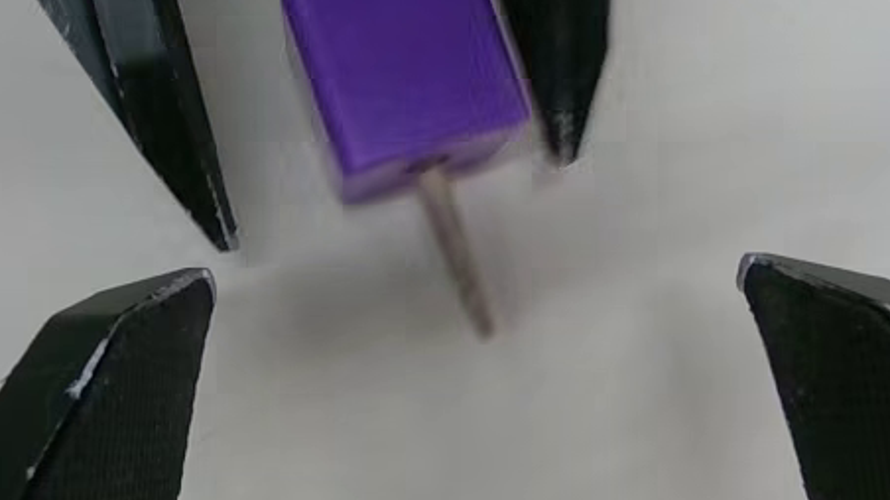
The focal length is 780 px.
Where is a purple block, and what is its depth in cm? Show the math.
Position in the image: (406, 63)
Edges: (315, 96), (503, 39)
Span in pixels = sqrt((503 - 315)**2 + (96 - 39)**2) = 196 px
True span ~ 2.9 cm
Distance from the camera = focal length * true span / span in pixels = 780 * 2.9 / 196 = 11.5 cm
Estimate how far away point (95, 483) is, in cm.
6.5
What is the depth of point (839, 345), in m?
0.080
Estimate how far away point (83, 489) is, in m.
0.063
